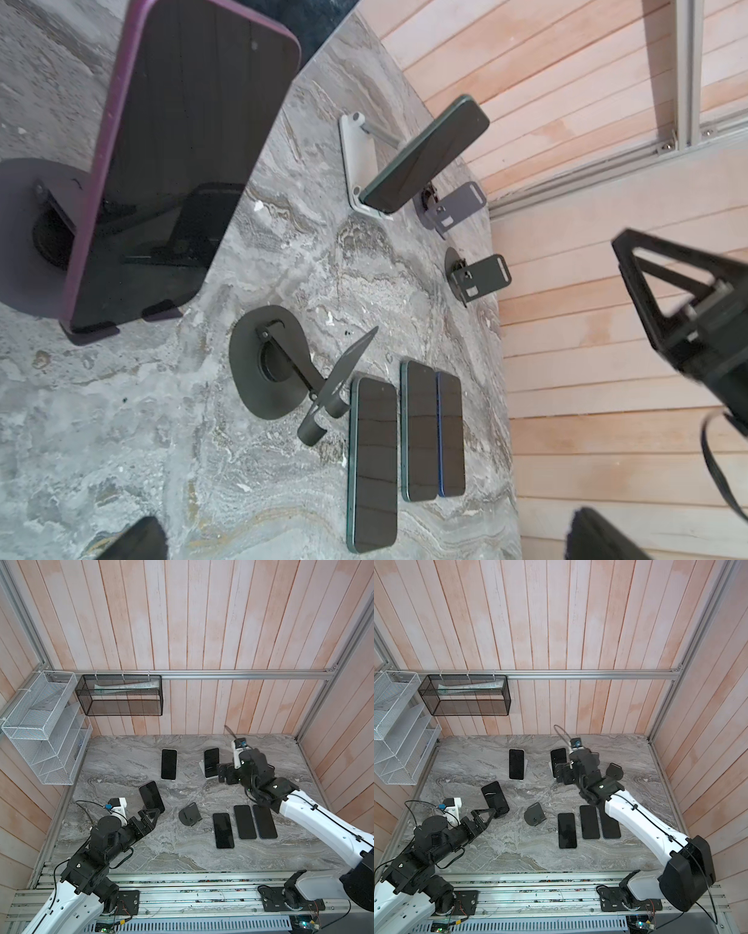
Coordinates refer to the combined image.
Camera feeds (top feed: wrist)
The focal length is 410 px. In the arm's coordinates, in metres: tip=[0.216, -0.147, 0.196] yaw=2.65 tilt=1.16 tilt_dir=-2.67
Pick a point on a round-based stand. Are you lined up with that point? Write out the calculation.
Round-based stand: pixel (3, 235)
Spot straight below the gripper: (49, 512)
Error right in the image ≈ -0.050 m
Error up in the image ≈ 0.119 m
Image right, in the arm's axes = (cos(yaw), sin(yaw)) = (cos(2.65), sin(2.65)) = (-0.882, 0.472)
Image up, in the arm's axes = (-sin(yaw), cos(yaw)) = (-0.472, -0.882)
Move = error right × image right + error up × image up = -0.050 × (-0.882, 0.472) + 0.119 × (-0.472, -0.882) = (-0.012, -0.129) m
Goal = tip + move = (0.216, -0.147) + (-0.012, -0.129) = (0.204, -0.276) m
Distance to move = √((-0.012)² + (-0.129)²) = 0.130 m
Lined up (within 0.02 m)? 0.130 ≥ 0.02, so no
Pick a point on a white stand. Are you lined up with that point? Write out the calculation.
White stand: pixel (359, 158)
Spot straight below the gripper: (49, 512)
Error right in the image ≈ 0.222 m
Error up in the image ≈ 0.341 m
Image right, in the arm's axes = (cos(yaw), sin(yaw)) = (cos(2.65), sin(2.65)) = (-0.882, 0.472)
Image up, in the arm's axes = (-sin(yaw), cos(yaw)) = (-0.472, -0.882)
Move = error right × image right + error up × image up = 0.222 × (-0.882, 0.472) + 0.341 × (-0.472, -0.882) = (-0.357, -0.196) m
Goal = tip + move = (0.216, -0.147) + (-0.357, -0.196) = (-0.141, -0.343) m
Distance to move = √((-0.357)² + (-0.196)²) = 0.407 m
Lined up (within 0.02 m)? 0.407 ≥ 0.02, so no
